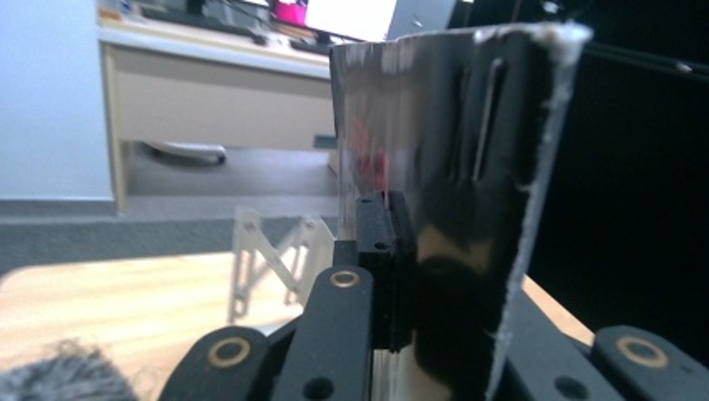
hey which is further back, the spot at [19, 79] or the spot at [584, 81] The spot at [584, 81].
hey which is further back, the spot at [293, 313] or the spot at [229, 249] The spot at [229, 249].
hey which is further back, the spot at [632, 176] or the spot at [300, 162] The spot at [300, 162].
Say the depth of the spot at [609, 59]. About 1.22 metres.
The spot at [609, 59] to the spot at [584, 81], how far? About 0.11 metres.
